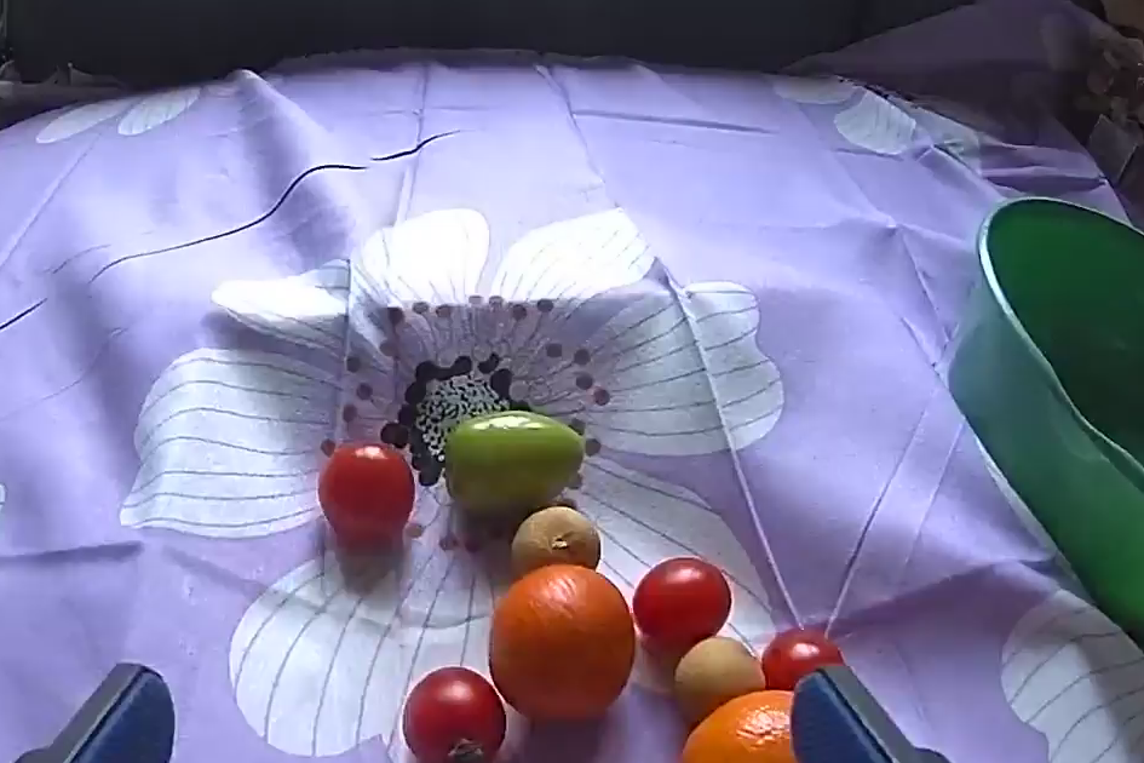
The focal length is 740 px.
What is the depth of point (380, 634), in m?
0.215
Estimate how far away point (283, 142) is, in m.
0.385
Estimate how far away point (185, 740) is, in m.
0.172
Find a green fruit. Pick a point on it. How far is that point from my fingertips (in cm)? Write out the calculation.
Where the fingertips would meet: at (491, 654), depth: about 13.1 cm
Green fruit: at (505, 463), depth: about 23.3 cm
Ahead = object depth - fingertip depth = 23.3 - 13.1 = 10.2 cm
Right of the fingertips: about 0.4 cm
Down from the fingertips: about -3.4 cm
Distance = sqrt(ahead^2 + right^2 + down^2) = sqrt(10.2^2 + 0.4^2 + (-3.4)^2) = 10.8 cm
